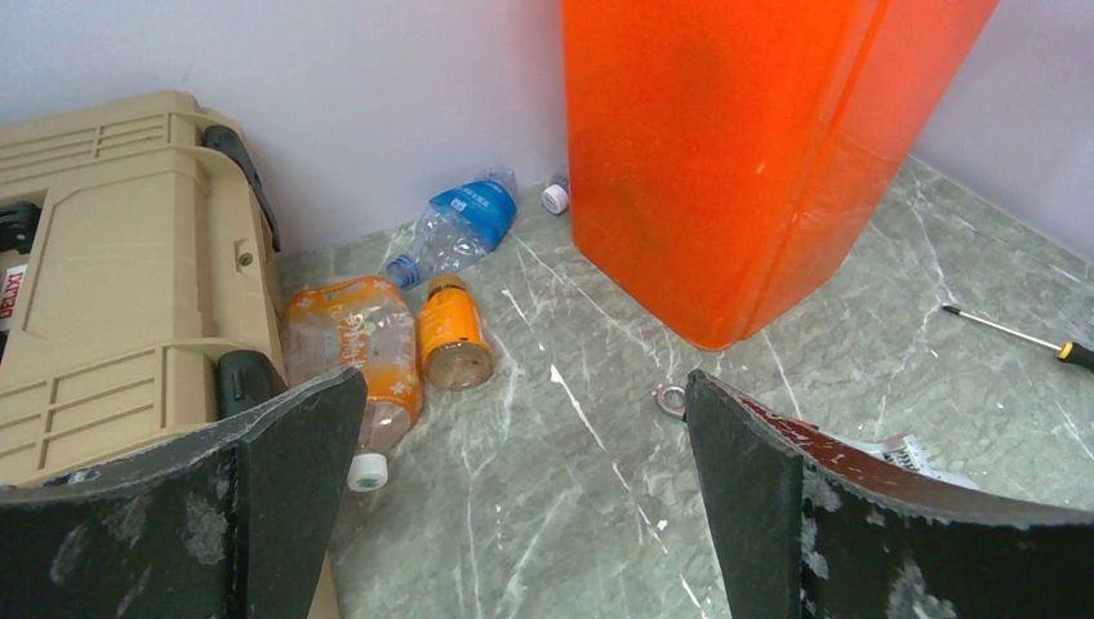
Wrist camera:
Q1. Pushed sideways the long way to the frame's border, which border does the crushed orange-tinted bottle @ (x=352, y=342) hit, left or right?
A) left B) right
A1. B

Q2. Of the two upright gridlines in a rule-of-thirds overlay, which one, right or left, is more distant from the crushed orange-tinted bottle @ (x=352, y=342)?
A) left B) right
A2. B

